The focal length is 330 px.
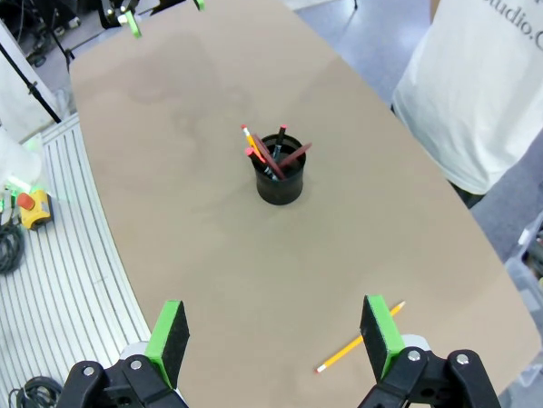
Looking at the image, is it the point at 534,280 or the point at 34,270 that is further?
the point at 534,280

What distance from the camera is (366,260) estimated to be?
52.8 centimetres

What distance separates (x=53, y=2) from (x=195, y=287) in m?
2.924

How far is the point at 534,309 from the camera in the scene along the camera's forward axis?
1.194 meters

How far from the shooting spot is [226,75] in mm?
691

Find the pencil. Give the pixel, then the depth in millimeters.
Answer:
[344, 351], 469 millimeters

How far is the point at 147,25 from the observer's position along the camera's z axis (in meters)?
0.787

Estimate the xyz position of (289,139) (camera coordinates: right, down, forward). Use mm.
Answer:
(28, -101, 510)

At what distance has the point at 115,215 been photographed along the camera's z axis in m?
0.577

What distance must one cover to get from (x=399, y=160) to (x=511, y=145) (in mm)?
247

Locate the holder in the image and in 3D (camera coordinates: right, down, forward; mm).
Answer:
[278,177], at (11, -42, 531)

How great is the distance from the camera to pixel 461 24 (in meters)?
0.466

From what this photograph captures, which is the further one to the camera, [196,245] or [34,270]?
[34,270]

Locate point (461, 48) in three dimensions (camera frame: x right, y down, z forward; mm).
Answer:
(350, -288, 491)

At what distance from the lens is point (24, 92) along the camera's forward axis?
1.526 metres

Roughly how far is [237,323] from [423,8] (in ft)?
9.092

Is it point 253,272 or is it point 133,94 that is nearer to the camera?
point 253,272

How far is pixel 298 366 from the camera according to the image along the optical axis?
0.468 metres

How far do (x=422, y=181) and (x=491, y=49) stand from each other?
11.11 inches
